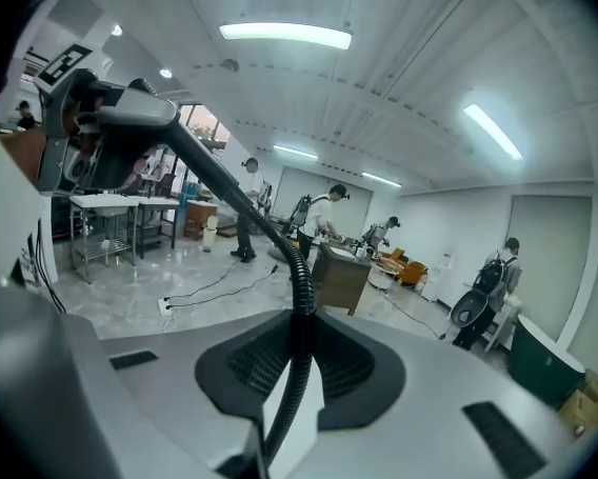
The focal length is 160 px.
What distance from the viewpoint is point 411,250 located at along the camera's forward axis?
419.9 centimetres

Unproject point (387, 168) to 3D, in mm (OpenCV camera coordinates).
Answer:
(2282, -1812, 3538)

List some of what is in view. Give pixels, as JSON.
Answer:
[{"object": "hose", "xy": [299, 314]}]

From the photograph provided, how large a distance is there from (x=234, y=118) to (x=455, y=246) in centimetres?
600.9

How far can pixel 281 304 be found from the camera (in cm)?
184.8

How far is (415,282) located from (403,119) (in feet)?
11.948

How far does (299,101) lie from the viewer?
2161 millimetres

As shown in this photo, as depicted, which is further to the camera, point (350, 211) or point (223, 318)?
point (350, 211)

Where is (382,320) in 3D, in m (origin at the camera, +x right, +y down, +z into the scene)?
(1.160, 1.151, 1.944)

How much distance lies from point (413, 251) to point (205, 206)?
5.541 metres

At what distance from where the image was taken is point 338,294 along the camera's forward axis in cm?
165.7

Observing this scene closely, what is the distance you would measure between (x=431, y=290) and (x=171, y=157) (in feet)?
33.147

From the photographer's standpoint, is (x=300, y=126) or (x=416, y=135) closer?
(x=416, y=135)

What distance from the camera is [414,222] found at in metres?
4.267

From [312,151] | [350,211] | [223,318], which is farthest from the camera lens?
[350,211]

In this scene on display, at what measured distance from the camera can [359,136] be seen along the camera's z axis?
2.755 meters

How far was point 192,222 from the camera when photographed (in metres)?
3.053

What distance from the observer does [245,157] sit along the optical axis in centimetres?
519.1
